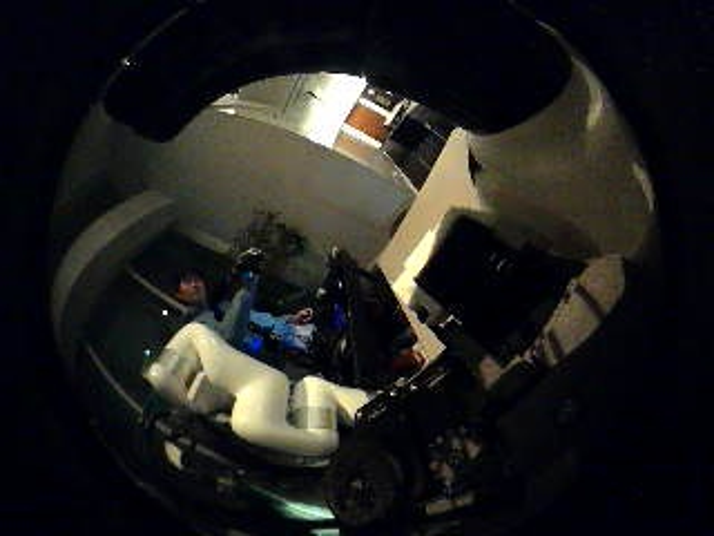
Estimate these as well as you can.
Input: So how far away from us is point column 389, row 231 in this picture?
Output: 2.03 m
Input: Less than 3.1 m from the camera: is that where point column 275, row 204 is? (yes/no)
Output: Yes
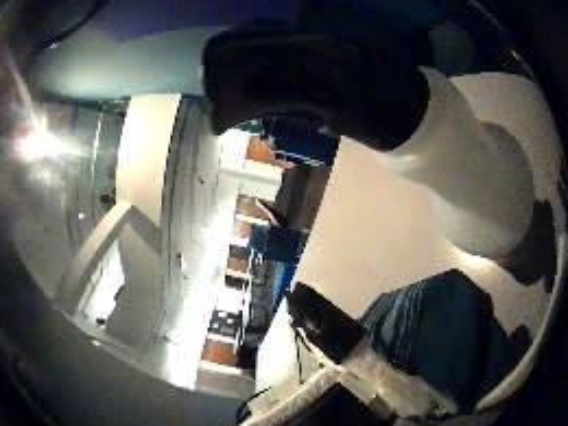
Input: So how far away from us is point column 195, row 90 in this picture?
Output: 2.31 m
Input: Less than 0.3 m from the camera: is that where point column 379, row 317 is? (yes/no)
Output: Yes
